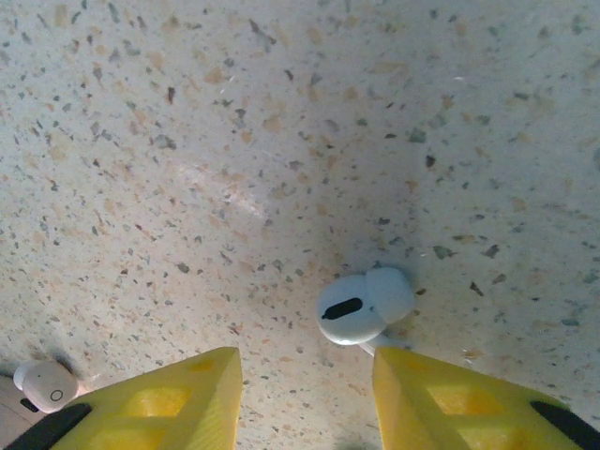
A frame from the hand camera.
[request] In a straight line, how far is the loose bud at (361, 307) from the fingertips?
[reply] about 21mm
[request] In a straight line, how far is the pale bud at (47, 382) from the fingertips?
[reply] about 117mm
